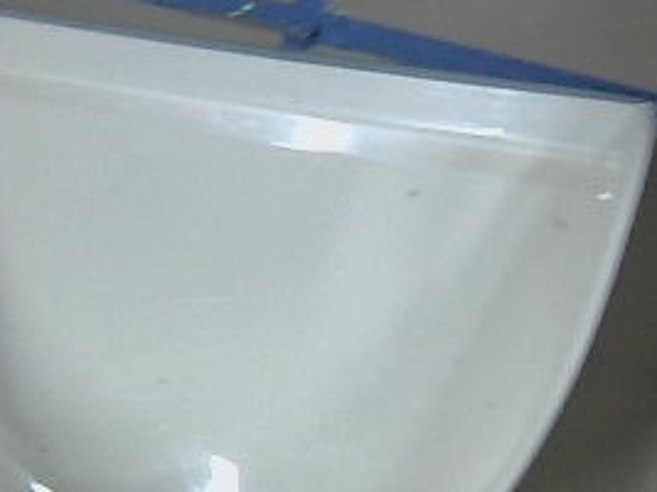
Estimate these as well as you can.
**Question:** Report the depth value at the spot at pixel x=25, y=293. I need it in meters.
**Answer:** around 0.361 m

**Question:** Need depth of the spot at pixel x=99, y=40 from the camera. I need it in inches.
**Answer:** around 14.4 in

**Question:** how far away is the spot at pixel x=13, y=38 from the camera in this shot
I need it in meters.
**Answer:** around 0.370 m

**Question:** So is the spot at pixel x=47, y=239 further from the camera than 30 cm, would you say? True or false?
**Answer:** true

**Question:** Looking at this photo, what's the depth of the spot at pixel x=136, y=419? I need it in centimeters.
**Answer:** around 34.1 cm

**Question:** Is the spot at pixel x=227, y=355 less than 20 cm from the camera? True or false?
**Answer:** false

